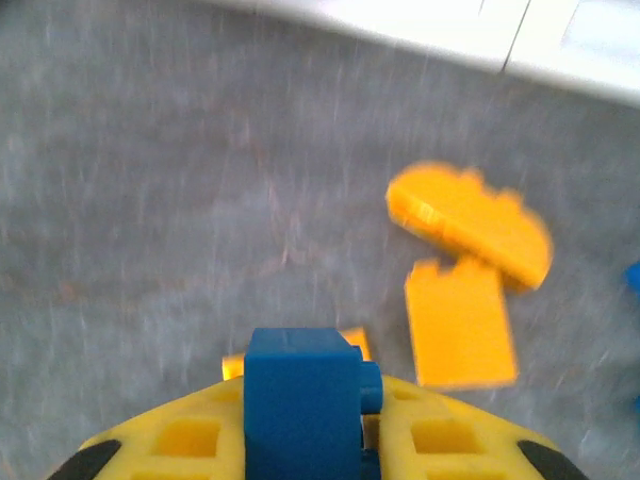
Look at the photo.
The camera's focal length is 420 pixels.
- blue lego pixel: (301, 397)
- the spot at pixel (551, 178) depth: 178 millimeters
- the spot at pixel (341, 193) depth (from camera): 198 millimeters
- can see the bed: No
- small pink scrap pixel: Not visible
